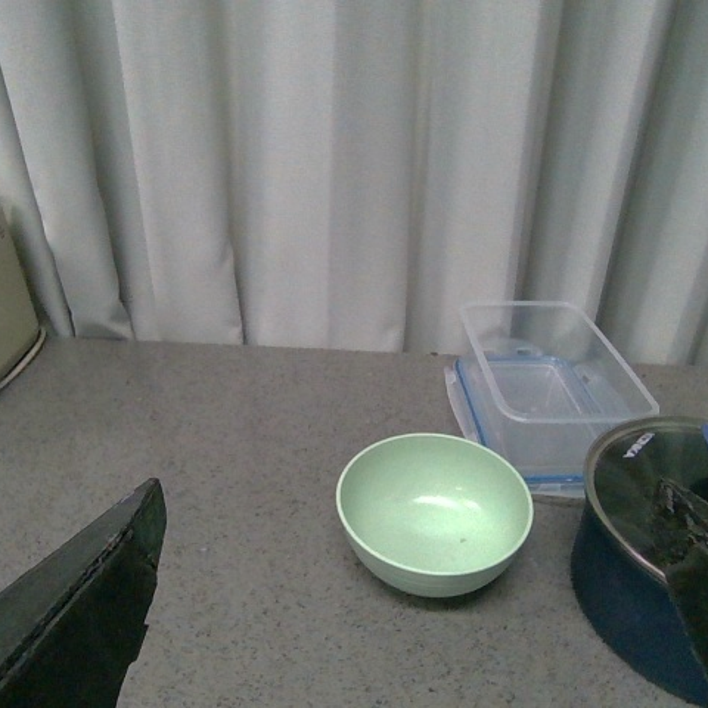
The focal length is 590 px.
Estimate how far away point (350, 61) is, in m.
0.524
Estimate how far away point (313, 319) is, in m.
0.672
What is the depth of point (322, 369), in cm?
64.6
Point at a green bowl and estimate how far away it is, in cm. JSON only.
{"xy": [435, 511], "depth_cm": 44.9}
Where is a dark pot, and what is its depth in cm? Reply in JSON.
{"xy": [605, 592], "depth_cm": 35.4}
